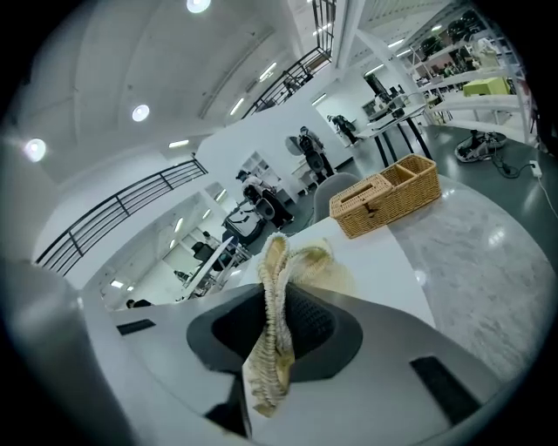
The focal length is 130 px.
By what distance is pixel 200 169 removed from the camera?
4.496m

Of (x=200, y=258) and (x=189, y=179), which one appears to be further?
(x=189, y=179)

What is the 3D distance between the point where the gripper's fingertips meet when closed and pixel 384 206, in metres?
0.334

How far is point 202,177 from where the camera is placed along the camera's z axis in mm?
4239

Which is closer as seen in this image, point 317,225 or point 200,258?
point 317,225

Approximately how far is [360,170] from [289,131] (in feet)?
6.883

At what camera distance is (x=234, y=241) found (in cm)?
326.2

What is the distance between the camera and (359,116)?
4.027m

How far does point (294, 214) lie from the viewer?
10.245ft

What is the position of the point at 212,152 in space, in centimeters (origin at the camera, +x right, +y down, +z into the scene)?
(-229.8, -235.3, 396.1)

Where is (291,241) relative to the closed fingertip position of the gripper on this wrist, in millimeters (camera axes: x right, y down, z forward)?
(68, 52, 519)

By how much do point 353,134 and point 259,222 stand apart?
504.2 cm

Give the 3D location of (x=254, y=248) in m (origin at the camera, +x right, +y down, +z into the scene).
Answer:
(-0.646, 0.752, 3.356)

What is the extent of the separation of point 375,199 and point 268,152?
3.831 meters

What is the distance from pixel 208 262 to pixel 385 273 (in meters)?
2.353

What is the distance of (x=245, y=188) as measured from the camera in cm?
246.1

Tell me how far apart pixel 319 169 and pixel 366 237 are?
2.678 meters

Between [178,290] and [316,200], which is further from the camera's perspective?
[178,290]

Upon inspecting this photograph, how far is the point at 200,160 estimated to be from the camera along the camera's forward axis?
431.3cm

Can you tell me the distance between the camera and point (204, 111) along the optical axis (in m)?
5.017

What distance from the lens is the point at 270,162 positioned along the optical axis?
12.083 ft

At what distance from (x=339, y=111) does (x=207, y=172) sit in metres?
5.813

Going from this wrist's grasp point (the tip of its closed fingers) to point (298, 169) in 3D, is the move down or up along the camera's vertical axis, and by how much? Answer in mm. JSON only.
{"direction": "up", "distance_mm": 1382}

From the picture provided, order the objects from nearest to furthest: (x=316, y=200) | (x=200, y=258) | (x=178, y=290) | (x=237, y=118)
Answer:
(x=316, y=200) < (x=200, y=258) < (x=178, y=290) < (x=237, y=118)

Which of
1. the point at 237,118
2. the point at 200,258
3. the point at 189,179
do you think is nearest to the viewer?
the point at 200,258

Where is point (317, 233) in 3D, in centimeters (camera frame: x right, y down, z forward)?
(15.9, 5.7, 52.1)

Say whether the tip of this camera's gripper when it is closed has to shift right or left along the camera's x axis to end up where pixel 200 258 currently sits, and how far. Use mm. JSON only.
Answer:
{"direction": "left", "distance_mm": 1679}
